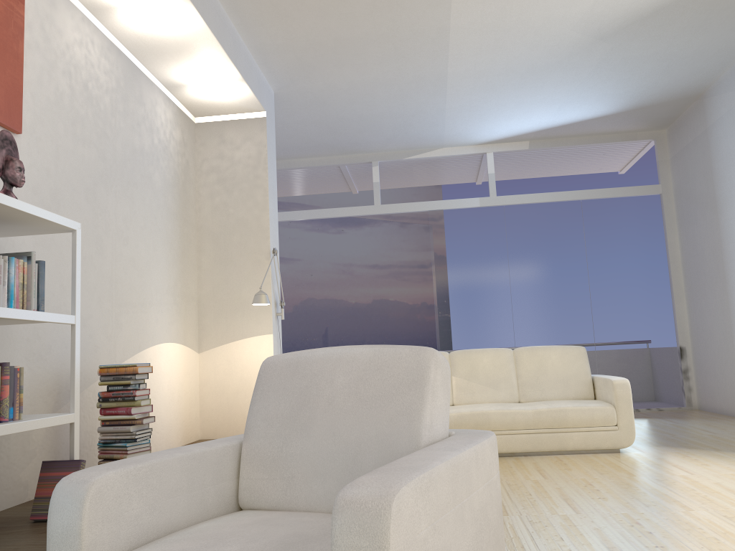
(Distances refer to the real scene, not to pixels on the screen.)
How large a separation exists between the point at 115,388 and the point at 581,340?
6.07m

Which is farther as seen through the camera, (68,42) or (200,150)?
(200,150)

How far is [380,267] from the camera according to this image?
14590mm

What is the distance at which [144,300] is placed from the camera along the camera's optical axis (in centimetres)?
486

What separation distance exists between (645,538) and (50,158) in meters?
3.69

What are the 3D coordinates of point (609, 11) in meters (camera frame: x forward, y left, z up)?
(5.30, -2.02, 2.20)

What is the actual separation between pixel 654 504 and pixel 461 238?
17.7ft

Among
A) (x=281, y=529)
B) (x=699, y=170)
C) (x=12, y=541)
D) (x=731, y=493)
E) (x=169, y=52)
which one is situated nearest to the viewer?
(x=281, y=529)

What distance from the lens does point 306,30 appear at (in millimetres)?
5359

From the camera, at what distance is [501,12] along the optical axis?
206 inches

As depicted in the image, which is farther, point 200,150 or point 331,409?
point 200,150

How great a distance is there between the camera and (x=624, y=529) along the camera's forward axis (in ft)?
9.39

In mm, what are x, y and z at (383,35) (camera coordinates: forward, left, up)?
(5507, -140, 2077)

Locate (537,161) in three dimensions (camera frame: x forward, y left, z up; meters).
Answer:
(9.12, -2.44, 1.63)

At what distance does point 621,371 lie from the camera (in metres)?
8.00

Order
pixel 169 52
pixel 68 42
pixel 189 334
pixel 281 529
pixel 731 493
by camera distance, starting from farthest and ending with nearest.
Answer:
pixel 189 334, pixel 169 52, pixel 68 42, pixel 731 493, pixel 281 529

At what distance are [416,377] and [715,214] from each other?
644cm

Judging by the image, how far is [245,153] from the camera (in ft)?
20.1

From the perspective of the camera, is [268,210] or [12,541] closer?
[12,541]

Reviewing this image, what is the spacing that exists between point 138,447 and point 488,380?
307cm

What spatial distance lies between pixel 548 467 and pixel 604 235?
4.58 metres

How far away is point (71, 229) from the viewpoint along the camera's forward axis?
10.2 feet

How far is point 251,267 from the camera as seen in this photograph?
5.97 m
